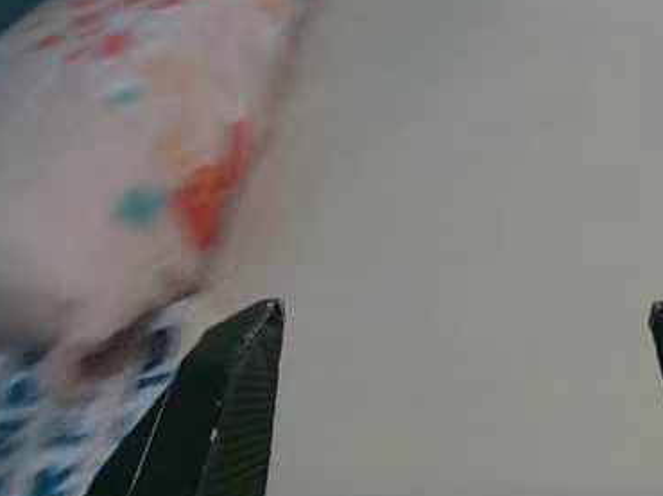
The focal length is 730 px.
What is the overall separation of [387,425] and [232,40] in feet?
1.36

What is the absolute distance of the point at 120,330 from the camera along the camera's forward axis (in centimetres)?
48.9

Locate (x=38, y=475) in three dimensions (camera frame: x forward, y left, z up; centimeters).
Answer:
(50.6, 19.1, -14.9)

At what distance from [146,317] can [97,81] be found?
21.2 cm

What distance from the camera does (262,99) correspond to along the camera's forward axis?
2.235ft

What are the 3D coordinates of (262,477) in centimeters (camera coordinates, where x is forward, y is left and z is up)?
(9.8, 0.9, -3.0)

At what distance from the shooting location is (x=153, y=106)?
1.948 ft

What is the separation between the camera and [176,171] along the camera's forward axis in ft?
1.84

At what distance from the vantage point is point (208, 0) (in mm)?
710

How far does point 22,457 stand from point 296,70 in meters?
0.42

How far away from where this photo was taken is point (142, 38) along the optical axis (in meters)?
0.66

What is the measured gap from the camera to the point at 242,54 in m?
0.68

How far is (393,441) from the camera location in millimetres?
413

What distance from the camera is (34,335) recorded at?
19.37 inches

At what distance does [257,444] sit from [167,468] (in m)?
0.02

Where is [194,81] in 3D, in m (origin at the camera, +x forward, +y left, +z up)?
(0.627, 0.114, 0.140)

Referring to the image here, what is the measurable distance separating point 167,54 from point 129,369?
0.28 metres

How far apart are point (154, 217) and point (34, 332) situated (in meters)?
0.11
